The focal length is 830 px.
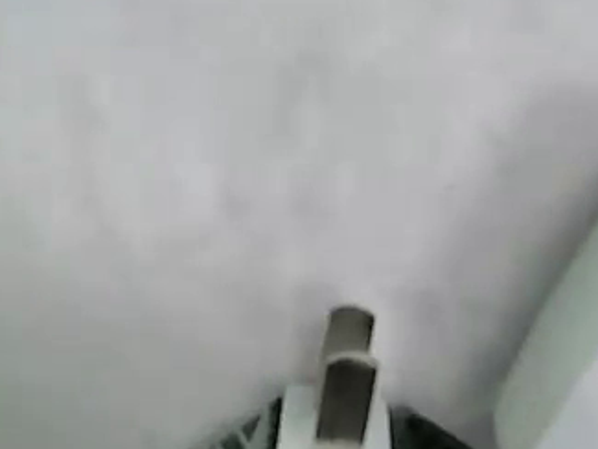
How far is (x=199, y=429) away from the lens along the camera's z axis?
14.0 cm

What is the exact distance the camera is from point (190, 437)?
0.461ft

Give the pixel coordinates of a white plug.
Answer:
(332,438)

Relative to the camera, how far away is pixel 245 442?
119mm

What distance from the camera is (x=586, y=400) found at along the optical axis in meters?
0.108
